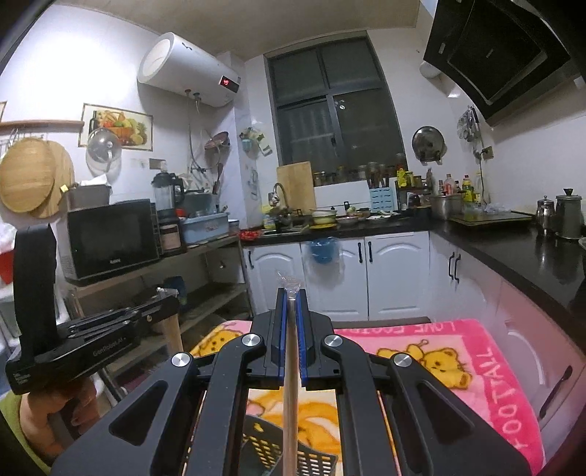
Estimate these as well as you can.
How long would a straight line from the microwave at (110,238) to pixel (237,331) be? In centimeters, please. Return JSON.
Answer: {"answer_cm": 60.9}
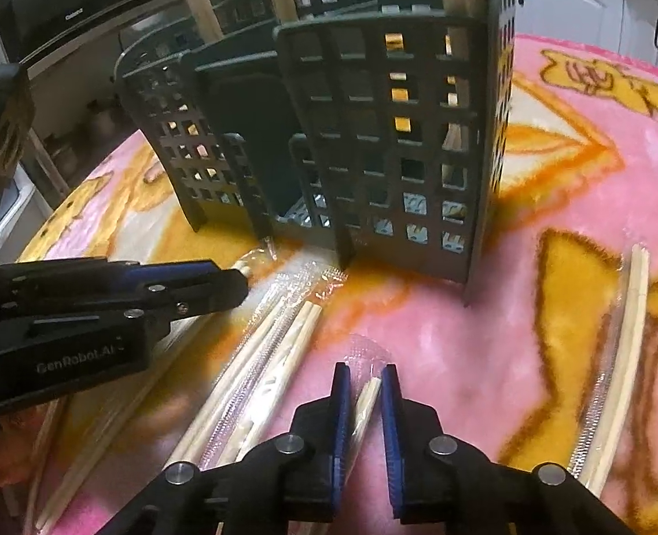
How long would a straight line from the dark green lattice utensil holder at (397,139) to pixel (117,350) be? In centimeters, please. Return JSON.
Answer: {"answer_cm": 10.4}
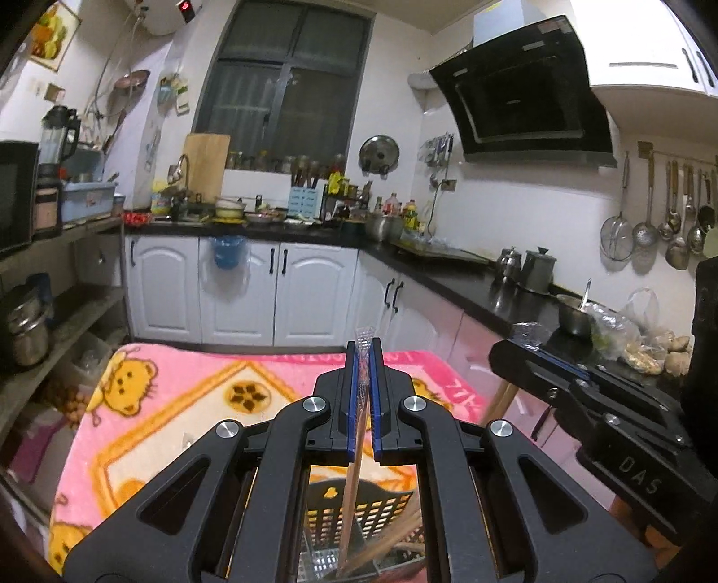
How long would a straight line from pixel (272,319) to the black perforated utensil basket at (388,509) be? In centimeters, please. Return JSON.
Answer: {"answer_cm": 131.7}
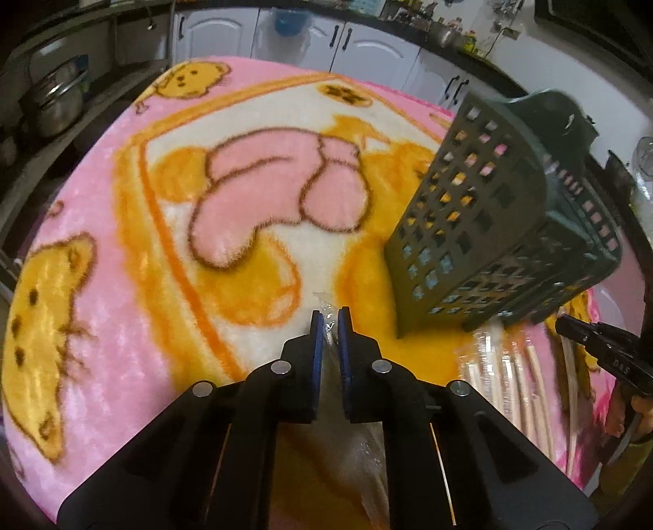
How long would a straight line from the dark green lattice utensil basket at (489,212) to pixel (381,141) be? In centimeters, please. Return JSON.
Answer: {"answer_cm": 22.1}
